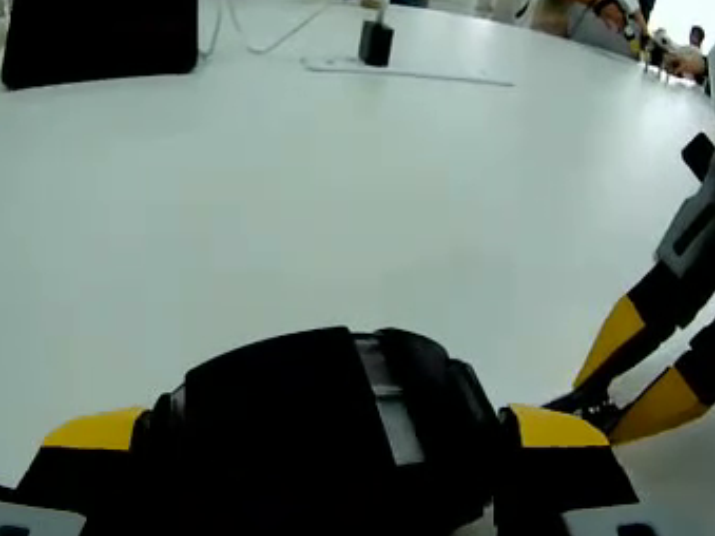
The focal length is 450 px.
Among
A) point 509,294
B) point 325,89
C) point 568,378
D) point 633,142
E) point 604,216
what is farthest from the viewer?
point 633,142

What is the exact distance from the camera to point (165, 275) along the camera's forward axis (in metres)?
0.218

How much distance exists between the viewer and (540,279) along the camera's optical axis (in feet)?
0.864

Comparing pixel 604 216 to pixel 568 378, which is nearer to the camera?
pixel 568 378

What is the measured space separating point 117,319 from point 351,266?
0.417ft

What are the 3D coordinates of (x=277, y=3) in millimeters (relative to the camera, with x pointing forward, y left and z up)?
(876, 181, 597)

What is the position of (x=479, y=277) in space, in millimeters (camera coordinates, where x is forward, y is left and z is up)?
(257, -72, -7)

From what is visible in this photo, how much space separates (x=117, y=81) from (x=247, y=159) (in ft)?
0.770

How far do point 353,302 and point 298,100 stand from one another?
0.274 meters

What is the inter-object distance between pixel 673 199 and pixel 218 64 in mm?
556

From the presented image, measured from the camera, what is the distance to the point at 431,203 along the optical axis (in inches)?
12.18

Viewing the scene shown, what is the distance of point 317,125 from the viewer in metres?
0.381

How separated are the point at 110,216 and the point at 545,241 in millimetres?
289

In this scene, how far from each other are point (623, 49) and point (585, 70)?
72.6cm

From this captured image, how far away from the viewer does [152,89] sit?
400mm

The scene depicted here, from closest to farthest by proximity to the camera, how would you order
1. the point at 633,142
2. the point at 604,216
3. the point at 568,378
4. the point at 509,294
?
the point at 568,378
the point at 509,294
the point at 604,216
the point at 633,142

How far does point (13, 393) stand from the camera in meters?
0.147

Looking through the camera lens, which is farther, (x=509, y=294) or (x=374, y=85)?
(x=374, y=85)

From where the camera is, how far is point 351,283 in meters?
0.238

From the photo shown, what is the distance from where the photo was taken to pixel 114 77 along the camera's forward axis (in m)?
0.400

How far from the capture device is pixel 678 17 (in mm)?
3645

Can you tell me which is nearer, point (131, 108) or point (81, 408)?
point (81, 408)

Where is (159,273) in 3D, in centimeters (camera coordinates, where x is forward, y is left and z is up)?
(21.8, 10.3, -0.5)
